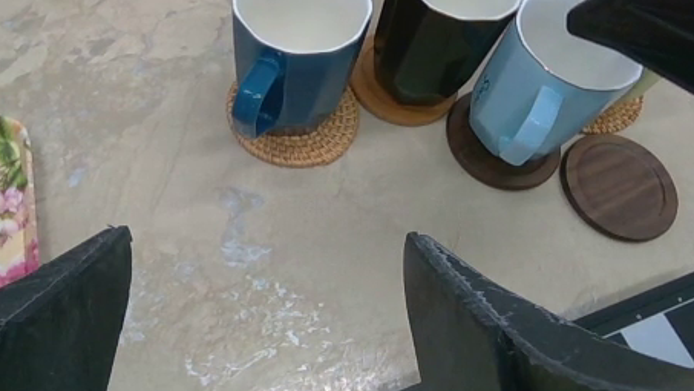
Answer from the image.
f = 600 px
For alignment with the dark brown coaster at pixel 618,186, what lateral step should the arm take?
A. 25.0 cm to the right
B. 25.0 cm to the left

A. 25.0 cm to the right

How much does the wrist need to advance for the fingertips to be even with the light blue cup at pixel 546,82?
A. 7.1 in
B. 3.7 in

A. 7.1 in

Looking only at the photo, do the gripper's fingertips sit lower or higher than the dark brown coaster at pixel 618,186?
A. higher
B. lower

B. lower

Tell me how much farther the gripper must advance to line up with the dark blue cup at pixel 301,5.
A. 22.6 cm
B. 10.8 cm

A. 22.6 cm

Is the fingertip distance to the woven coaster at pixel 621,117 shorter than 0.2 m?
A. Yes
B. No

B. No

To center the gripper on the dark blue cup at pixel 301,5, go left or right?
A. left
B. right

B. right

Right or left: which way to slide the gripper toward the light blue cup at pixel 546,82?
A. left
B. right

B. right

